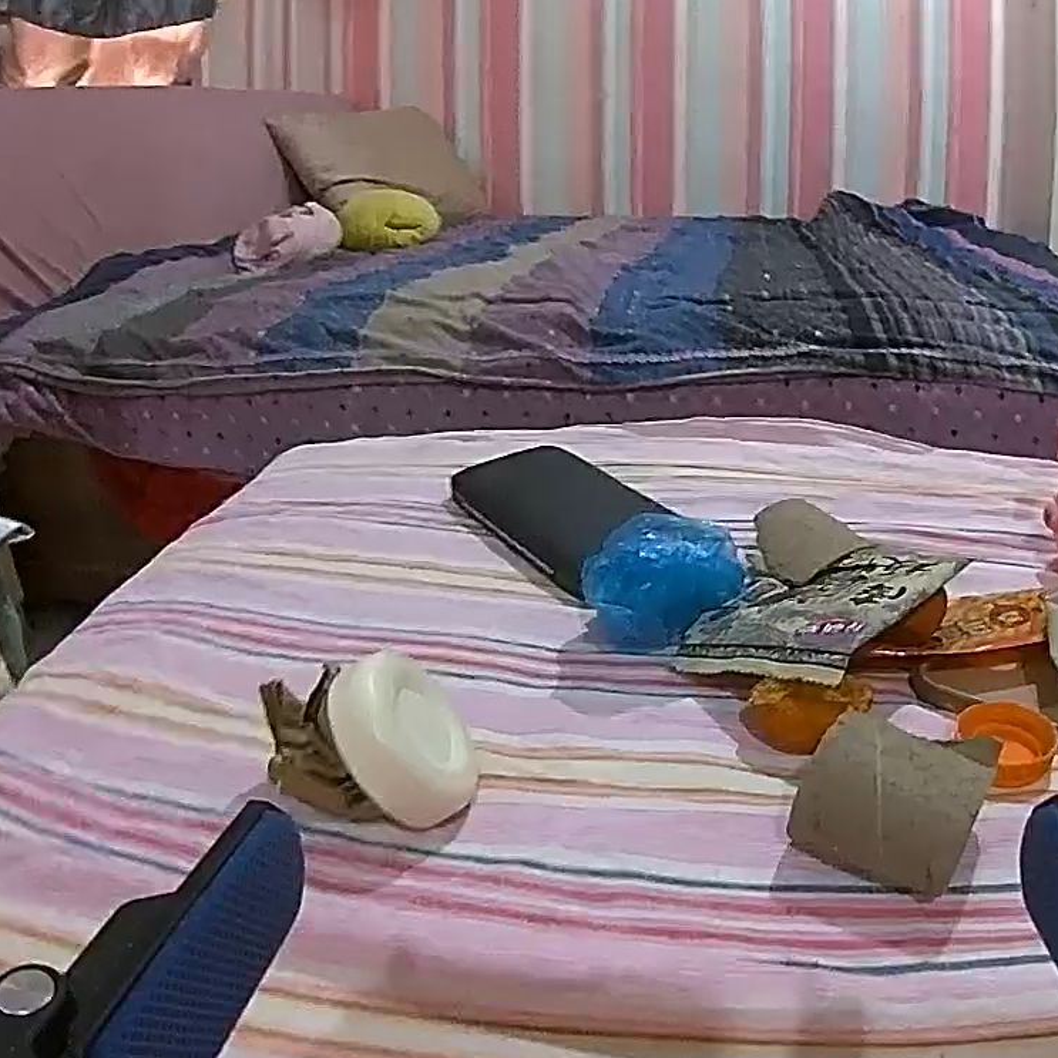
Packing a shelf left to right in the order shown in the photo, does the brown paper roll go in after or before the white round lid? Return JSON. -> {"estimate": "after"}
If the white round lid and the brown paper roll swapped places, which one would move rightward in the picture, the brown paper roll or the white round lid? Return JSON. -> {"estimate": "the white round lid"}
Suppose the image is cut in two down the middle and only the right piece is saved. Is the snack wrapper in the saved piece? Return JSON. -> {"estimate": "yes"}
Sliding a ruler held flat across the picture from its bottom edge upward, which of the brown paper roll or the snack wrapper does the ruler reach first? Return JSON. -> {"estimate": "the brown paper roll"}
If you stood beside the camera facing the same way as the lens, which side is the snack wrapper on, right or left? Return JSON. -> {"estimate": "right"}
